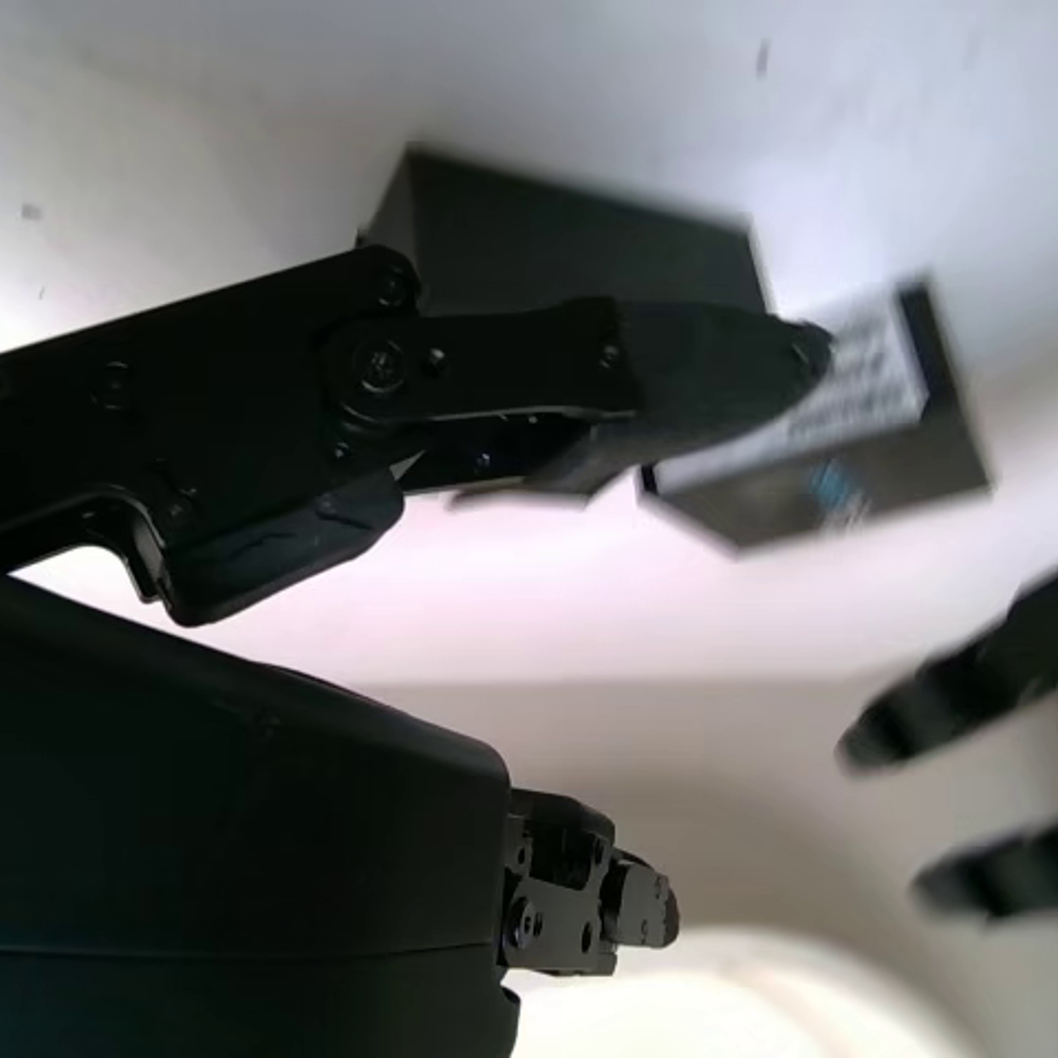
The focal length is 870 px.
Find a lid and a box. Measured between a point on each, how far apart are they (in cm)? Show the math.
Lid: pixel (838, 444), depth ≈ 24.1 cm
Box: pixel (563, 232), depth ≈ 18.2 cm
Difference across the image ≈ 9.4 cm
Depth difference = 24.1 − 18.2 = 5.9 cm
Distance = √(difference across the image² + depth difference²) = √(9.4² + 5.9²) = 11.1 cm
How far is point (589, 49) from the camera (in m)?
0.159
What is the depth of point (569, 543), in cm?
42.9
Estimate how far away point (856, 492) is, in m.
0.279
